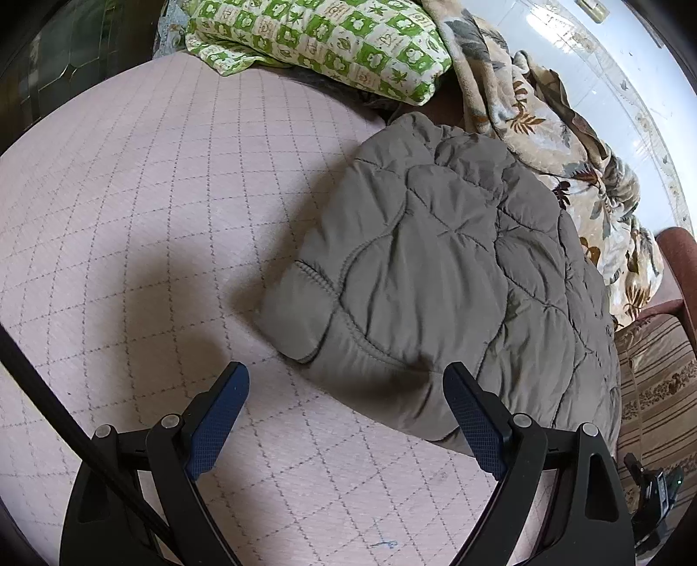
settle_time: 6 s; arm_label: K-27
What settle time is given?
6 seconds
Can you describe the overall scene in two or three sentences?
A grey quilted item, folded into a bundle, lies on a pale pink quilted surface between the two dark jaws of a gripper. Behind it are a green and white patterned pillow or cushion and a cream fabric with a leaf print. A brown striped fabric is visible at the right edge.
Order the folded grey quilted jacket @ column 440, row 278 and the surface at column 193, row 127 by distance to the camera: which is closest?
The folded grey quilted jacket @ column 440, row 278.
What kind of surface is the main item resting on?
It is resting on a pale pink fabric surface with a stitched grid pattern.
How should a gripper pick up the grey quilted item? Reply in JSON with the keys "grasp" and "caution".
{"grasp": "pinch a thick folded edge and lift slowly", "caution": "hold the layers together so it does not unfold"}
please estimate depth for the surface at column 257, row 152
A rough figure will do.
10 in.
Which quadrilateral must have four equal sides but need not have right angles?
A rhombus must have four equal sides but need not have right angles.
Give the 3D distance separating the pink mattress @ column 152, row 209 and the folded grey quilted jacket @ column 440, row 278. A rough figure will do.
9 in.
